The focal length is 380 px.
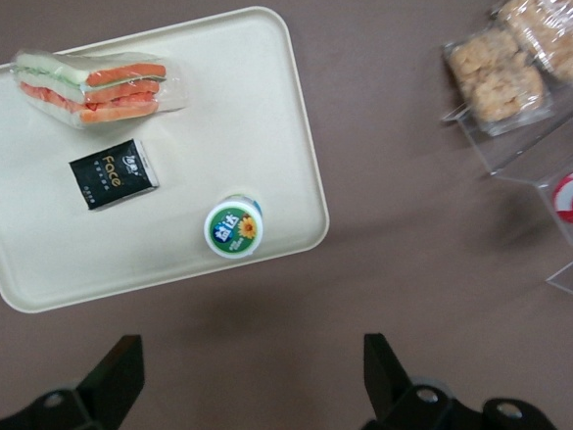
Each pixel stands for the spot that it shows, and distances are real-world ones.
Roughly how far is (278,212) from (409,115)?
0.601ft

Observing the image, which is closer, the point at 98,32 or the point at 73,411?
the point at 73,411

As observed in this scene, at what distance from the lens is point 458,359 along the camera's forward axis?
47.1 cm

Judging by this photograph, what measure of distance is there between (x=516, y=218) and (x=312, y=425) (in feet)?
1.160

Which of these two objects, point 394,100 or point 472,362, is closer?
point 394,100

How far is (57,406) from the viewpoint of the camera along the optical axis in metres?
0.094

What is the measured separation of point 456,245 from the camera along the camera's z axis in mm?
448

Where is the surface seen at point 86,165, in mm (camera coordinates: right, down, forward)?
(-206, -52, 383)

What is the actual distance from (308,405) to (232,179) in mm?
293

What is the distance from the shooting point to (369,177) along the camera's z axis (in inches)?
16.95

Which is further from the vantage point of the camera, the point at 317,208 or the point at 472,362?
the point at 472,362

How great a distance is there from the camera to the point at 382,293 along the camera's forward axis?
45.3 centimetres

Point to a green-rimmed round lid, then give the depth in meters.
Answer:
(233, 226), 0.339 meters

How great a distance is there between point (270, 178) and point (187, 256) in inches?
5.13

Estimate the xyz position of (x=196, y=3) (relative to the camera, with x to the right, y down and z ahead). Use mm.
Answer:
(-96, -225, 392)

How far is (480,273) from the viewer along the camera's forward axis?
17.92 inches

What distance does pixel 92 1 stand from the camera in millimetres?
387

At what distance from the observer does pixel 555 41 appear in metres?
0.382

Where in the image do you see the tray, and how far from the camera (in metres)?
(237, 100), 0.409 metres
